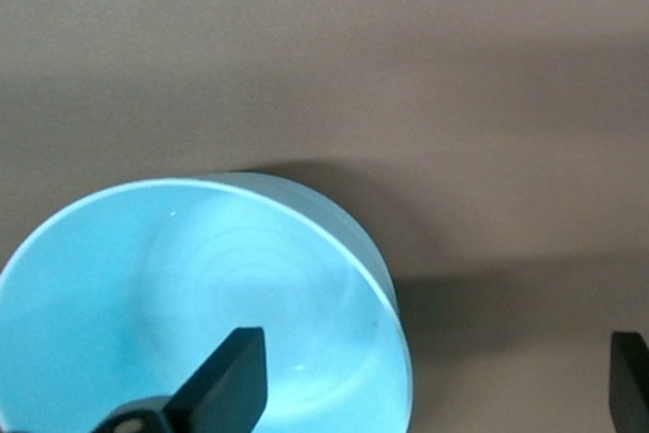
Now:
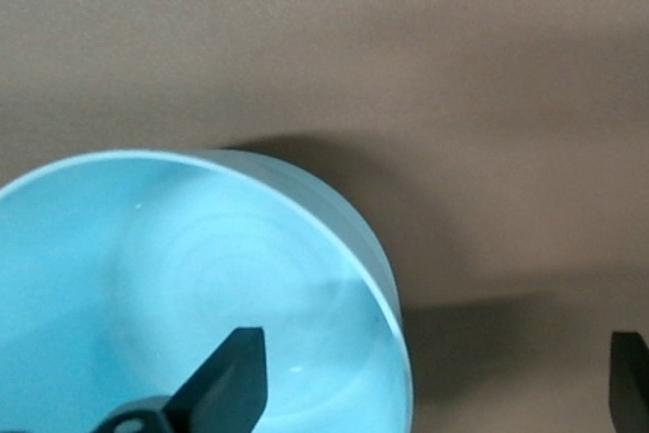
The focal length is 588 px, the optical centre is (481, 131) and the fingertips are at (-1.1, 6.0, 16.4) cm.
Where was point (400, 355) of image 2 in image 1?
[399, 354]
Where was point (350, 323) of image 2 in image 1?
[352, 324]
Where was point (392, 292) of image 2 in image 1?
[392, 295]
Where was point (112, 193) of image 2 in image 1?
[141, 212]
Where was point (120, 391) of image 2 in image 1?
[139, 378]
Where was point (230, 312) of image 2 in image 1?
[244, 312]
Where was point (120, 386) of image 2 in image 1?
[139, 374]
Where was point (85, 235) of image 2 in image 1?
[117, 245]
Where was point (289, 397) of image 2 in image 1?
[293, 392]
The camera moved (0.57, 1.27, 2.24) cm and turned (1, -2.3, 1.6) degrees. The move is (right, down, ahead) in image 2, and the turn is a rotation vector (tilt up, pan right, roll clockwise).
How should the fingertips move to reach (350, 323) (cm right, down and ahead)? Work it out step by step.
In image 1: (352, 324)
Lens distortion: small
With the camera's turn undone = (352, 324) rotated by (-1, 2.3, -1.6) degrees = (381, 337)
Shift in x = 381 - 350 = 31 px
Pixels from centre = 381 - 481 = -100 px
Depth = (focal length × move right - pixels from centre × move ahead) / shift = (588 × 0.57 - (-100) × 2.24) / 31 = (335.16 - (-224)) / 31 = 559.16 / 31 = 18.0 cm
Right of the camera = (x - centre x) × depth / focal length = (350 - 481) × 18.0 / 588 = -4.0 cm
Down from the camera = (y - centre y) × depth / focal length = (323 - 131) × 18.0 / 588 = 5.9 cm
Offset = (right, down, depth) - fingertips = (-4.0, 5.9, 18.0) - (-1.1, 6.0, 16.4) = (-2.9, -0.1, 1.6) cm
Between the fingers? no
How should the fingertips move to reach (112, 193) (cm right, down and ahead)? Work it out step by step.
In image 1: (141, 212)
Lens distortion: small
With the camera's turn undone = (141, 212) rotated by (-1, 2.3, -1.6) degrees = (173, 230)
Shift in x = 173 - 112 = 61 px
Pixels from centre = 173 - 481 = -308 px
Depth = (focal length × move right - pixels from centre × move ahead) / shift = (588 × 0.57 - (-308) × 2.24) / 61 = (335.16 - (-689.92)) / 61 = 1025.08 / 61 = 16.8 cm
Right of the camera = (x - centre x) × depth / focal length = (112 - 481) × 16.8 / 588 = -10.5 cm
Down from the camera = (y - centre y) × depth / focal length = (193 - 131) × 16.8 / 588 = 1.8 cm
Offset = (right, down, depth) - fingertips = (-10.5, 1.8, 16.8) - (-1.1, 6.0, 16.4) = (-9.4, -4.2, 0.4) cm
Between the fingers? no
